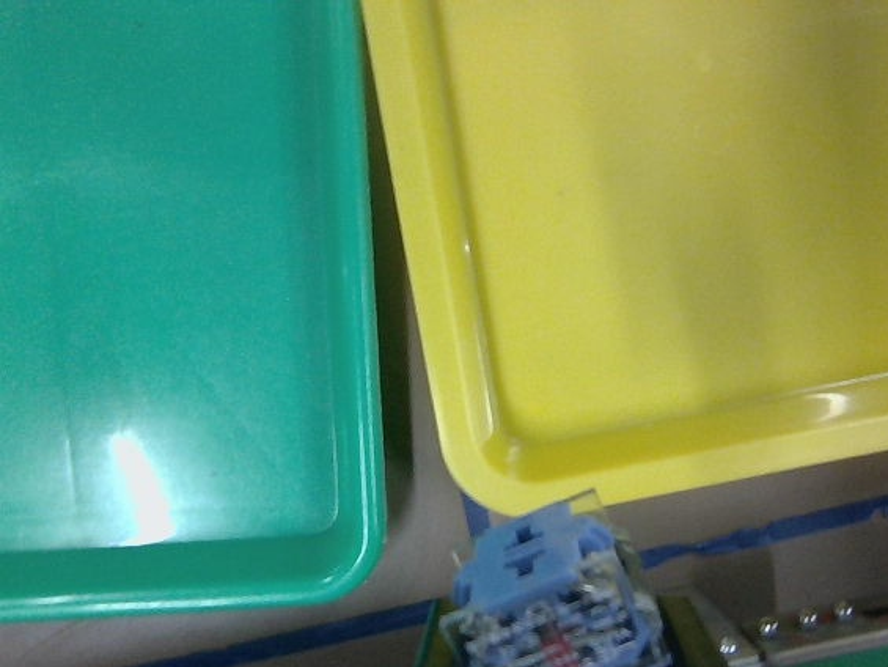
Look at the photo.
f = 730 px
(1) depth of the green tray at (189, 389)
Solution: 296 mm
